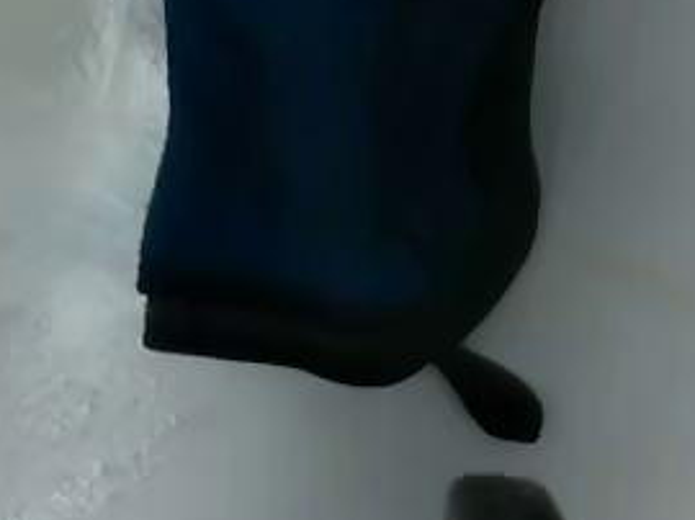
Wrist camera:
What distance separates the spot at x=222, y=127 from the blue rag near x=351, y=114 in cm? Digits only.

3.1

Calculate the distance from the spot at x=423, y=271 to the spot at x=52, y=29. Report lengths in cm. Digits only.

10.8

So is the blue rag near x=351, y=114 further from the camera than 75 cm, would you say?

no

